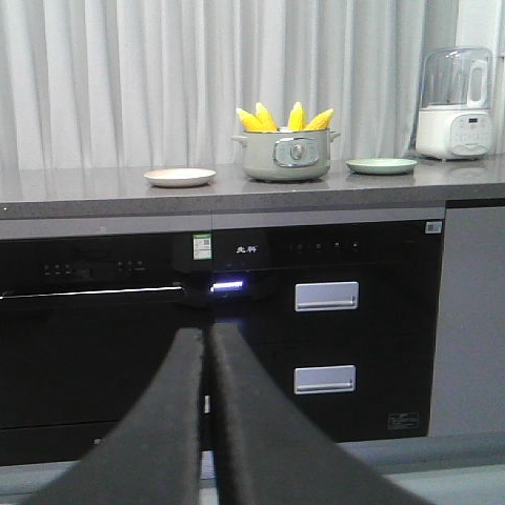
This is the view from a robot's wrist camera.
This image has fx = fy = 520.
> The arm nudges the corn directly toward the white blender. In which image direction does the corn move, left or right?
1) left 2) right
2
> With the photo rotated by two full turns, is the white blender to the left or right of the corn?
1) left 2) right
2
